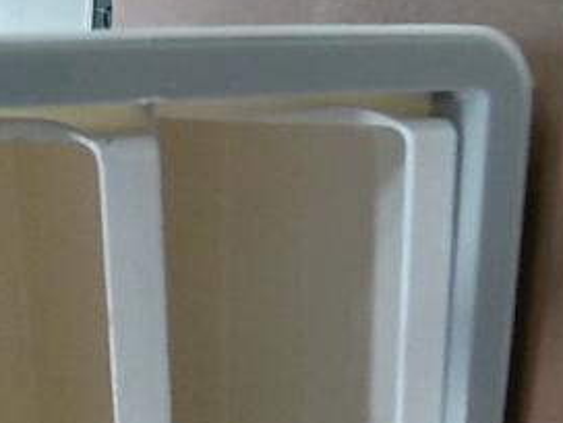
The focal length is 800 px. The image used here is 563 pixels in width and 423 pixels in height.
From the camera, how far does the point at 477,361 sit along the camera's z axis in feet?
0.60

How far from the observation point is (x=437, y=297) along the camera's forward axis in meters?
0.18

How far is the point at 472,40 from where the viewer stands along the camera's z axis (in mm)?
170

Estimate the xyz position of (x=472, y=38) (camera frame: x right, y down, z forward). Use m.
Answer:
(0.038, -0.035, 0.169)

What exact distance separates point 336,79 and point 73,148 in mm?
53

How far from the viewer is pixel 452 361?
0.612 feet

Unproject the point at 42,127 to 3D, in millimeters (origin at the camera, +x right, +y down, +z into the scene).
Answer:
(-44, -15, 146)

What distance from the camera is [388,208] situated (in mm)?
191

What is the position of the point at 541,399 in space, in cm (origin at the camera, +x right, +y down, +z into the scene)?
(6.1, 4.4, 18.8)

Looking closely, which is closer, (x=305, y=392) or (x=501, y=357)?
(x=501, y=357)

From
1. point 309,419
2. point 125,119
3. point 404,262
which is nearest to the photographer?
point 125,119

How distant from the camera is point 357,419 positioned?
0.764 feet

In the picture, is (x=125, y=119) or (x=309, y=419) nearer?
(x=125, y=119)

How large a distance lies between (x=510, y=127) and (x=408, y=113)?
21mm

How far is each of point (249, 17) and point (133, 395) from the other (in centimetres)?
22.2

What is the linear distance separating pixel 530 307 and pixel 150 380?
92 millimetres

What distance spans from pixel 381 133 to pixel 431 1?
56 mm

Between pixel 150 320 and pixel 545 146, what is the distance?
9.7 centimetres

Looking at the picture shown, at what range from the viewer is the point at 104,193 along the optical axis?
15.0 cm

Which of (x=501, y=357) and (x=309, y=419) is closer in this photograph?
(x=501, y=357)

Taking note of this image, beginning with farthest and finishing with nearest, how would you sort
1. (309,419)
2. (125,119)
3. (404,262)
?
(309,419) → (404,262) → (125,119)

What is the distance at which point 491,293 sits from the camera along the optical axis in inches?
7.15

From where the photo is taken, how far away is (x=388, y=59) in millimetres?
163
